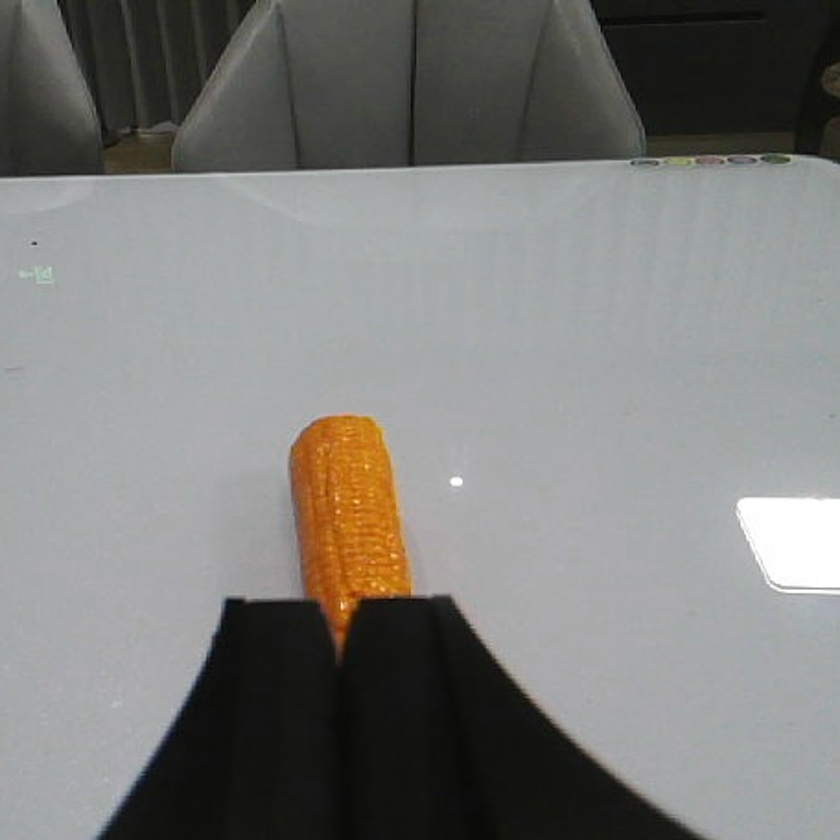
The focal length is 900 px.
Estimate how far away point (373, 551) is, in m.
0.316
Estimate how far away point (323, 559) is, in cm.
32.1
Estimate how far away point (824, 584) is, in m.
0.352
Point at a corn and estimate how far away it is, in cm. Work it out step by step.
Location: (341, 474)
Edge pixels: (299, 537), (399, 520)
Size in pixels = sqrt((399 - 299)^2 + (537 - 520)^2) = 101 px
Actual size: about 3.8 cm
Distance from the camera = focal length * actual size / size in pixels = 900 * 3.8 / 101 = 33.9 cm
